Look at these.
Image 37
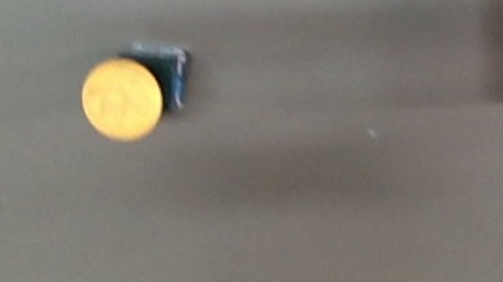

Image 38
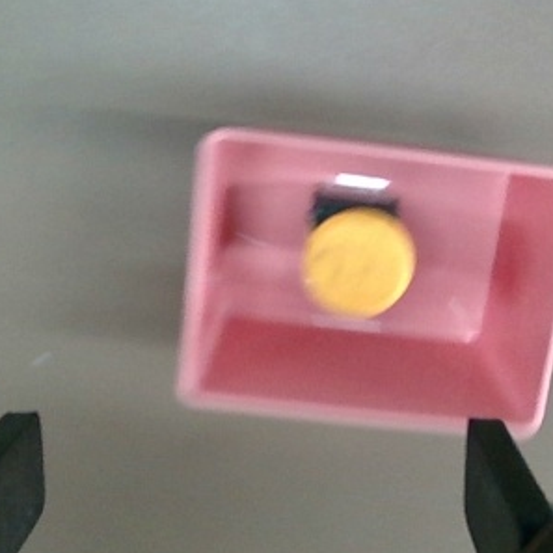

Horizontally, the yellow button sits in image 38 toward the right.
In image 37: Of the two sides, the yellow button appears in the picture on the left.
